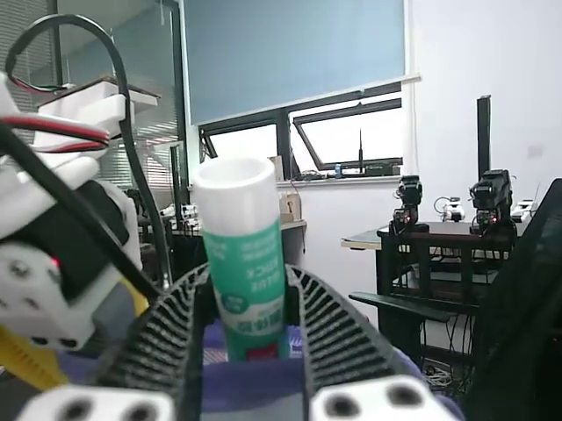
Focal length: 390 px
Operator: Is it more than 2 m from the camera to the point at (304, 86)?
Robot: Yes.
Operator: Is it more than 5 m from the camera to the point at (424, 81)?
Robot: No.
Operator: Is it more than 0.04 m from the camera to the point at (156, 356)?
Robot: Yes.
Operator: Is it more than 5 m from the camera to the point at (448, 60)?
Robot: No.
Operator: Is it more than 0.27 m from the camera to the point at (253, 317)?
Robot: No.
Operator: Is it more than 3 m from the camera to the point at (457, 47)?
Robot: No.
